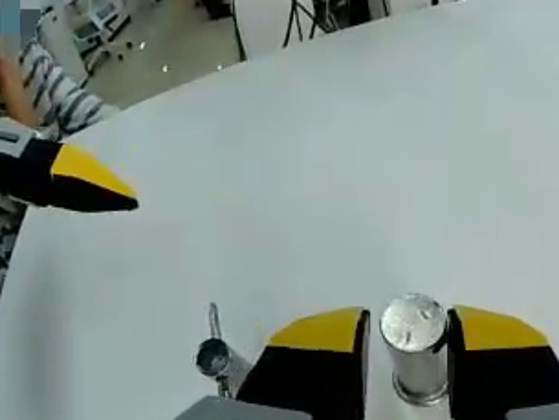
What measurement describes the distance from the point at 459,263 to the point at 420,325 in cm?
9.0

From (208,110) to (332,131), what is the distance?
0.140 meters

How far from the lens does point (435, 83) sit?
293mm

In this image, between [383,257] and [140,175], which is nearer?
[383,257]

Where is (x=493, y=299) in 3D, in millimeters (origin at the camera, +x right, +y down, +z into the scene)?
(96, 46, 159)

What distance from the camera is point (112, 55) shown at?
11.256ft

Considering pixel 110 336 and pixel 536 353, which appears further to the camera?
pixel 110 336

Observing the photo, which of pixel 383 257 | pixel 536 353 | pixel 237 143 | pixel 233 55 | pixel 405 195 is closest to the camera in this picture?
pixel 536 353

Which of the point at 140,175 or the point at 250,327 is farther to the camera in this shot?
the point at 140,175

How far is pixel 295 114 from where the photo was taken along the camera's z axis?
0.317m

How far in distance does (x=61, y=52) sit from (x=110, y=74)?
50.9cm

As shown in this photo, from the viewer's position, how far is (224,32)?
288.6cm

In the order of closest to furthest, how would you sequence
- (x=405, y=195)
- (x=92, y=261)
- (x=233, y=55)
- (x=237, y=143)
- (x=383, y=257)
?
(x=383, y=257)
(x=405, y=195)
(x=92, y=261)
(x=237, y=143)
(x=233, y=55)

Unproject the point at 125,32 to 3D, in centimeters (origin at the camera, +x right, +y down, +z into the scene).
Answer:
(-194.4, -193.4, 402.2)

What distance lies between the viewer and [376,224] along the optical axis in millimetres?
213

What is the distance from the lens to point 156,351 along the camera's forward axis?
0.199 meters

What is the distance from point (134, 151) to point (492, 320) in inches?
13.23

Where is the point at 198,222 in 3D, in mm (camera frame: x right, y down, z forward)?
(-55, 10, 259)

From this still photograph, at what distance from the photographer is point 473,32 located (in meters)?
0.341

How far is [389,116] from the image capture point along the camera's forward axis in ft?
0.911

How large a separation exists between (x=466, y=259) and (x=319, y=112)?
178 mm

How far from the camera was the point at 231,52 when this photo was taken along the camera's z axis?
251.2cm

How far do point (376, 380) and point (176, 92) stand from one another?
369mm
